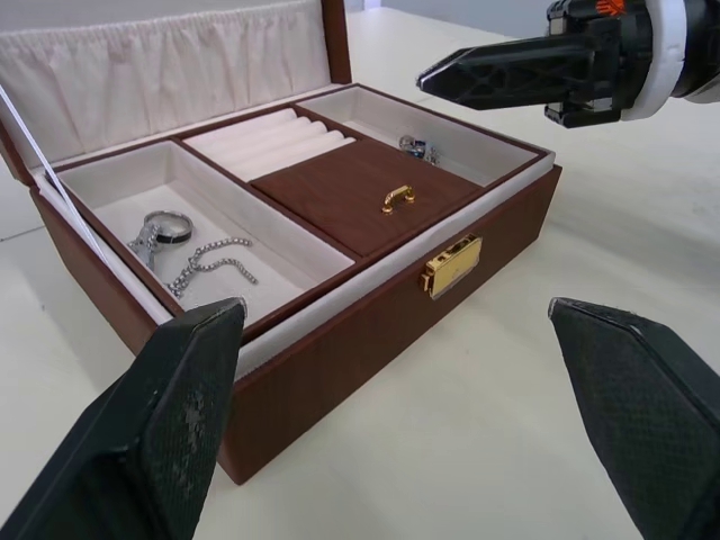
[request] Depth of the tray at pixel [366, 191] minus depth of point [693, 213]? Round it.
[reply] -10 centimeters
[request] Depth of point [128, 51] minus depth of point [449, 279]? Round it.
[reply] 5 centimeters
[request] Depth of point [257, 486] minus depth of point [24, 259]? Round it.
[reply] -10 centimeters
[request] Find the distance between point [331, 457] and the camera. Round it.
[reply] 17 centimeters
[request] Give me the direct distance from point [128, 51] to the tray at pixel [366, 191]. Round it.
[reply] 16 centimeters
